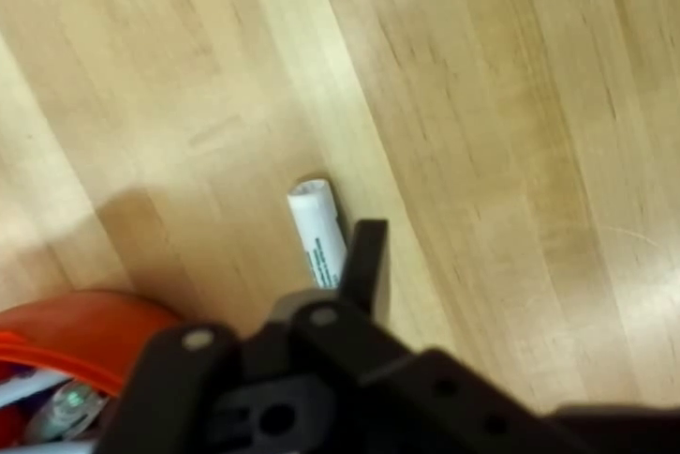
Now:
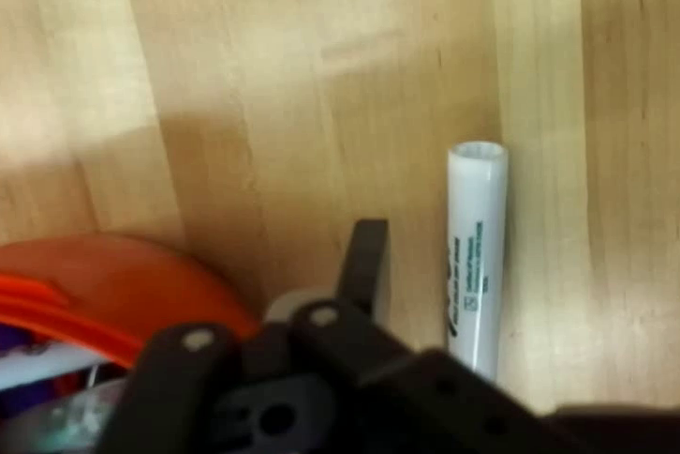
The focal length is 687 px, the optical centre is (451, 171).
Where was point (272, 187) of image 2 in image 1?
[181, 239]
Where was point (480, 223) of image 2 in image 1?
[317, 239]
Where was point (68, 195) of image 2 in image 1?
[49, 270]
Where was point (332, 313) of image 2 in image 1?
on the gripper
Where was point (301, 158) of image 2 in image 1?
[195, 215]
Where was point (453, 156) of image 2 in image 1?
[290, 196]
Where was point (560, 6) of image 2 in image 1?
[341, 75]
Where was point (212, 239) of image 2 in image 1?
[151, 283]
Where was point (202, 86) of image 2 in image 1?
[116, 180]
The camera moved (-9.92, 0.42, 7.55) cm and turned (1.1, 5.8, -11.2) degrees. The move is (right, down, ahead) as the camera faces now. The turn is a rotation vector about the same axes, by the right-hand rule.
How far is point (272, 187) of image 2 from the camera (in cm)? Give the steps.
Same point in image 1: (181, 239)
Lens distortion: small
Corrected for the turn = (181, 239) rotated by (-1.1, -5.8, 11.2) degrees = (87, 192)
Shift in x = 87 - 272 = -185 px
Pixels from centre = 87 - 451 = -364 px
Depth = (focal length · move right - pixels from centre · move ahead) / shift = (687 · (-9.92) - (-364) · 7.55) / (-185) = (-6815.04 - (-2748.2)) / (-185) = -4066.84 / (-185) = 22.0 cm
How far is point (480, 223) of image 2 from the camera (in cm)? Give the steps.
Same point in image 1: (317, 239)
Lens distortion: small
Corrected for the turn = (317, 239) rotated by (-1.1, -5.8, 11.2) degrees = (231, 219)
Shift in x = 231 - 480 = -249 px
Pixels from centre = 231 - 451 = -220 px
Depth = (focal length · move right - pixels from centre · move ahead) / shift = (687 · (-9.92) - (-220) · 7.55) / (-249) = (-6815.04 - (-1661)) / (-249) = -5154.04 / (-249) = 20.7 cm
